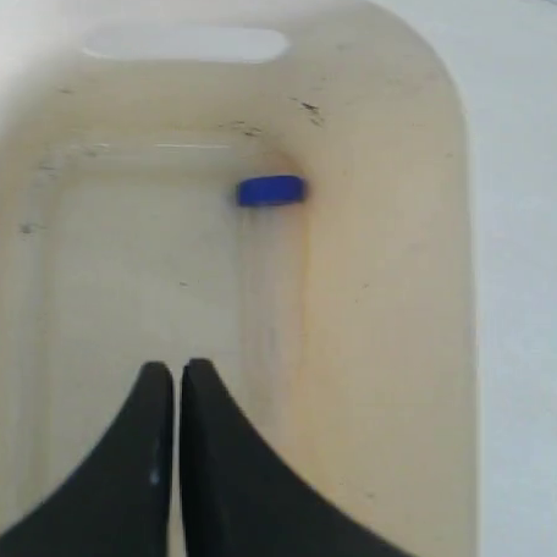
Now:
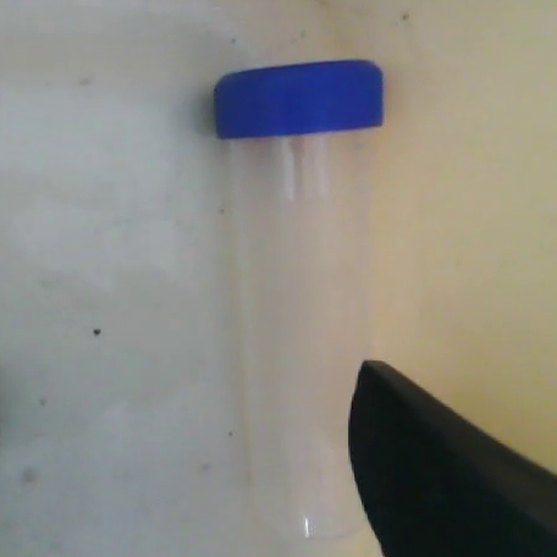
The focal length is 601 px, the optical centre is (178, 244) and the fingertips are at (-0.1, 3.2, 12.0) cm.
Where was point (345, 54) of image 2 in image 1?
[284, 172]
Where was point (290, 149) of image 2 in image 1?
[264, 211]
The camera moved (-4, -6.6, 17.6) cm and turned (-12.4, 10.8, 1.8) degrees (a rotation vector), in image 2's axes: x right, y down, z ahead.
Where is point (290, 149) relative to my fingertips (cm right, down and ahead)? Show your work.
In image 1: (264, 211)
Lens distortion: small
Without the rotation = (264, 211) rotated by (12.4, -10.8, -1.8) degrees = (148, 76)
Shift in x = 148 − 290 = -142 px
Pixels from centre = 148 − 178 = -30 px
Depth = (focal length × move right − pixels from centre × move ahead) / shift = (601 × (-4) − (-30) × 17.6) / (-142) = (-2404 − (-528)) / (-142) = -1876 / (-142) = 13.2 cm
Right of the camera = (x − centre x) × depth / focal length = (290 − 178) × 13.2 / 601 = 2.5 cm
Down from the camera = (y − centre y) × depth / focal length = (149 − 244) × 13.2 / 601 = -2.1 cm
From the fingertips = (right, down, depth) − fingertips = (2.5, -2.1, 13.2) − (-0.1, 3.2, 12.0) = (2.6, -5.3, 1.2) cm
Would the fingertips close on that exact spot? no
